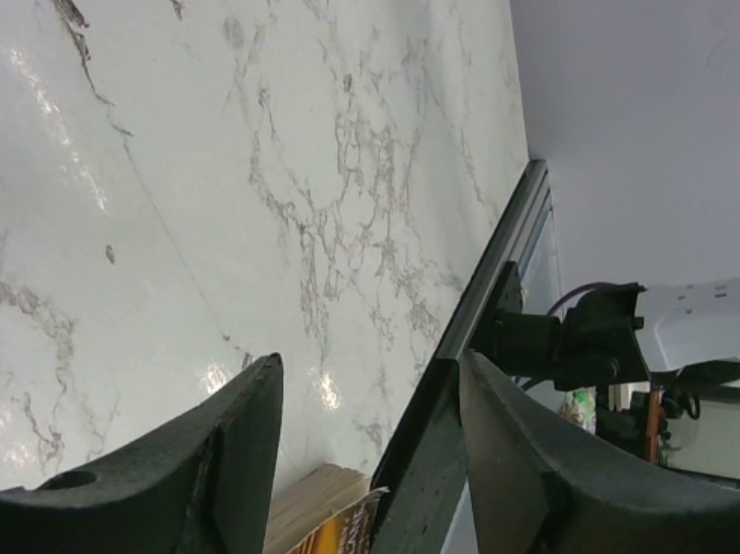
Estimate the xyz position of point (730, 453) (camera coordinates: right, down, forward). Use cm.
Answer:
(218.8, 107.5, 349.9)

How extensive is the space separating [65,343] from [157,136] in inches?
3.31

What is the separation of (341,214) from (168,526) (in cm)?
28.6

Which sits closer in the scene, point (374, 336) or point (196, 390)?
point (196, 390)

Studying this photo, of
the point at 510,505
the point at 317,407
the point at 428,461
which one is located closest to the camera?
the point at 510,505

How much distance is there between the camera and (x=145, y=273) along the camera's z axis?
22.4 cm

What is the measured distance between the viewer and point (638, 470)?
0.249ft

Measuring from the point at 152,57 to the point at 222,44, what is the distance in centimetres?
4.1

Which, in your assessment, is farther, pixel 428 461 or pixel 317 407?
pixel 428 461

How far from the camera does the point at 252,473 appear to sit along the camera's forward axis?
0.11m

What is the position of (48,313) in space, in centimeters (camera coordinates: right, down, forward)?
(-10.4, 1.2, 19.0)

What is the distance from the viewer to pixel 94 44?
0.662 ft

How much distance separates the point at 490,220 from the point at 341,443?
1.032ft

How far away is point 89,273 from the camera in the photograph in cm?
20.3

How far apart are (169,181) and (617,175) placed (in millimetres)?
656

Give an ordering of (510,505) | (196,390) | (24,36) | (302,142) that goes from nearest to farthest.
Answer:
1. (510,505)
2. (24,36)
3. (196,390)
4. (302,142)

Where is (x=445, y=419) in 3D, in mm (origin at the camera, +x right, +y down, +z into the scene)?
(63, 120, 492)

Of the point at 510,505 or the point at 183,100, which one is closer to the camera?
the point at 510,505

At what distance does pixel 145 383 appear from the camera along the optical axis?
0.741 feet

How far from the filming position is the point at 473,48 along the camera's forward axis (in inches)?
20.77

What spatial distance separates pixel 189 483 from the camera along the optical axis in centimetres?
7.5

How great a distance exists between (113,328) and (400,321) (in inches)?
9.33

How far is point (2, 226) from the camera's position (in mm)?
177
